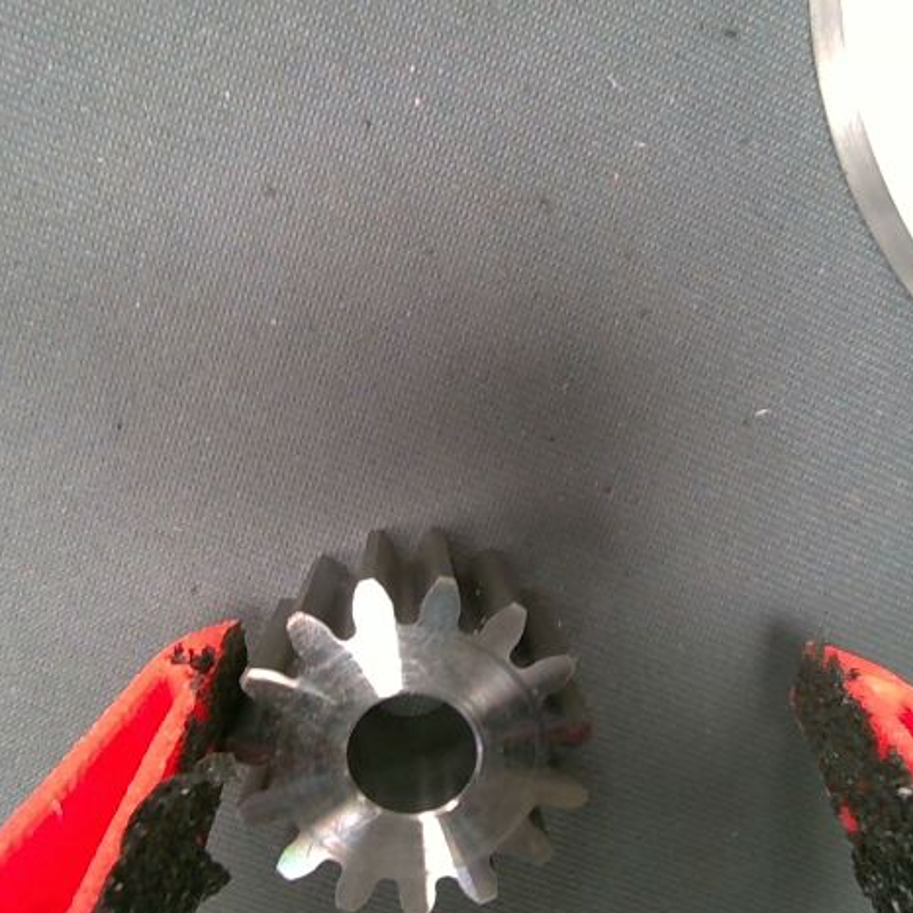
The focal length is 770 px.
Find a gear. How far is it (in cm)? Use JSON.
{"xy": [408, 772], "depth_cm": 9.0}
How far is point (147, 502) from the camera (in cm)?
10.8
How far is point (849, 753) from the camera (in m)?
0.085
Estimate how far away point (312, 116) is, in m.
0.101
